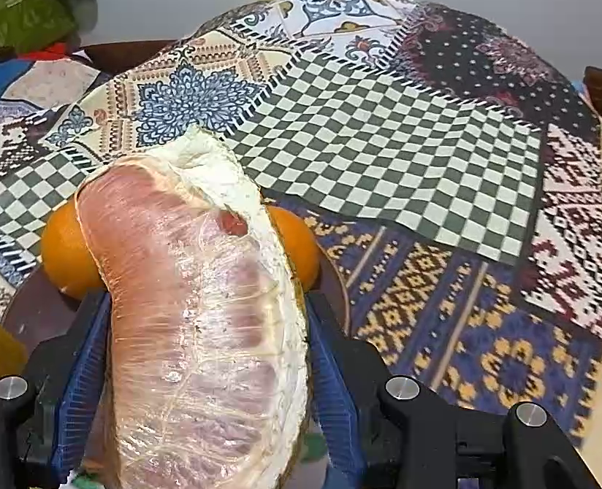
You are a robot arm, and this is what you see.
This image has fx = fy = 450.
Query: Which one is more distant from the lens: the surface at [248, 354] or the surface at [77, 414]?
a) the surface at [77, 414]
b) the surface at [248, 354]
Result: b
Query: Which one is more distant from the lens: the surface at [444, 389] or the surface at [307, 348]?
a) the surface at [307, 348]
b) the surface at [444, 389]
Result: b
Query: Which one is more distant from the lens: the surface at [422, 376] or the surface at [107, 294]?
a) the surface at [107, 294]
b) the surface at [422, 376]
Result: b
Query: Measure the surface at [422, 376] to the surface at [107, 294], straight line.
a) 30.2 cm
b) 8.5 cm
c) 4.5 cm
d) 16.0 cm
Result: d
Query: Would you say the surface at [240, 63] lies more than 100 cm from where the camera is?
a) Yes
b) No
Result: b
